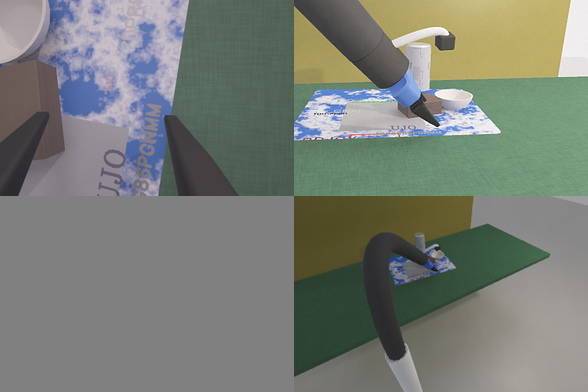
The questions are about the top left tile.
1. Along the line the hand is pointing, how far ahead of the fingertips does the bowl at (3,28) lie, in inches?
3.6 in or so.
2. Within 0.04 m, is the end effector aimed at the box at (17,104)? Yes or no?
no
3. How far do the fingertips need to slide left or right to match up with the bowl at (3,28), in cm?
Close to 10.9 cm left.
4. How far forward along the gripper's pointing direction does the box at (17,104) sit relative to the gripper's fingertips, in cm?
That'd be 1.5 cm.
